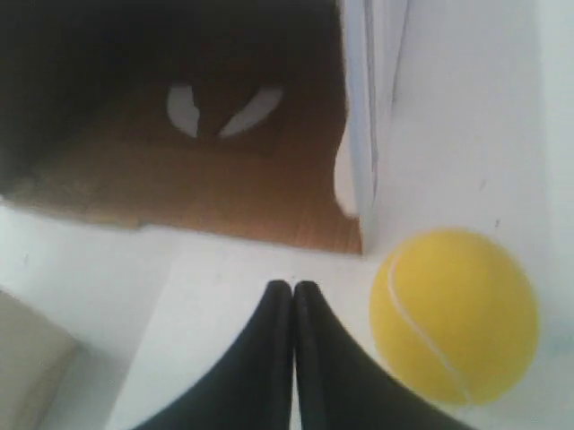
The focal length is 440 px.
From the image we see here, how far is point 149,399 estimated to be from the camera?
19.5 cm

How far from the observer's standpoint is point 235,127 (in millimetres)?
282

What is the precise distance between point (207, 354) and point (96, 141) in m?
0.169

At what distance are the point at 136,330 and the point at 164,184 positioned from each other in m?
0.086

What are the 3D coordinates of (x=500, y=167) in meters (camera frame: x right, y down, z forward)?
(0.112, -0.015, 0.232)

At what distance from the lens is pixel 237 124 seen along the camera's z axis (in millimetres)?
284

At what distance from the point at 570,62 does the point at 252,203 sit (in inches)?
8.15

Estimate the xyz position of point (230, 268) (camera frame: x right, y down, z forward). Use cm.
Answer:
(-2.8, 3.7, 22.5)

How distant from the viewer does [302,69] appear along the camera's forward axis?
30.6cm

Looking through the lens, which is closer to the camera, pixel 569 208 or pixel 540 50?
pixel 569 208

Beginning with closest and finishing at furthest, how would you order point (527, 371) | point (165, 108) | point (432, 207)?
point (527, 371), point (432, 207), point (165, 108)

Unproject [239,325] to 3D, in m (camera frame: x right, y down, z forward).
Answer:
(-0.022, 0.061, 0.206)

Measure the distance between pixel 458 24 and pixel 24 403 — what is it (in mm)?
332

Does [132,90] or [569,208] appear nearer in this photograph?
[569,208]

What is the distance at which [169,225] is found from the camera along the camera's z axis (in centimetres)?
24.7

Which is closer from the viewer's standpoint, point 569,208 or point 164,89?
point 569,208

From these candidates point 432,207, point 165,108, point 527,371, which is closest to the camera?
point 527,371

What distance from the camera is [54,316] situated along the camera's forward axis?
0.228 meters

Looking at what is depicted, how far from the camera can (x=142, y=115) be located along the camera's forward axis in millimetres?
304

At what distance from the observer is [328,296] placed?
20.7 centimetres

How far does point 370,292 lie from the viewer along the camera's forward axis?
0.199 m

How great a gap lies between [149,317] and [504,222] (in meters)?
0.178

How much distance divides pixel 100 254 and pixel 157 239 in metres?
0.032
